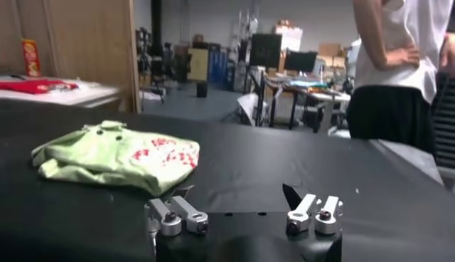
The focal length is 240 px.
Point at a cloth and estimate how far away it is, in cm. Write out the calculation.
Position in the image: (109, 154)
Edge pixels: (45, 144), (193, 168)
Span in the image = sqrt((193 - 45)^2 + (168 - 144)^2) = 150 px
Actual span: about 28.3 cm
Distance from the camera = focal length * actual span / span in the image = 240 * 28.3 / 150 = 45.3 cm
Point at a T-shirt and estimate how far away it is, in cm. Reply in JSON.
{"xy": [414, 18], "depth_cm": 86.1}
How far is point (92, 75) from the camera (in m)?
1.62
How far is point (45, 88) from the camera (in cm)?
102.7
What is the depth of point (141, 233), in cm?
30.5
